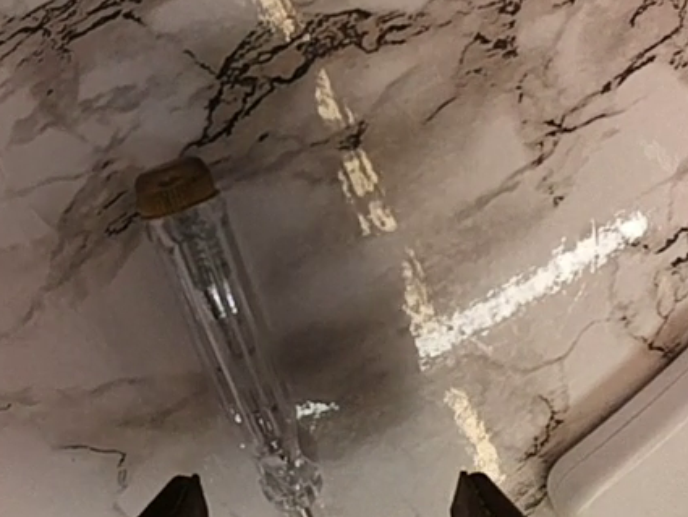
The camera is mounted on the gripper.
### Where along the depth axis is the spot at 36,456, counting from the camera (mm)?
109

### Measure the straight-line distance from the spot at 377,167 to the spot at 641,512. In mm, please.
109

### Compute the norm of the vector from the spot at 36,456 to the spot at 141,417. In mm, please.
31

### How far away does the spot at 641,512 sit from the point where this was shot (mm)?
115

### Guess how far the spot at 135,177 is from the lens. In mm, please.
94

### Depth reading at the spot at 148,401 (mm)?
107

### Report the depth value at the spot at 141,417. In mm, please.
108

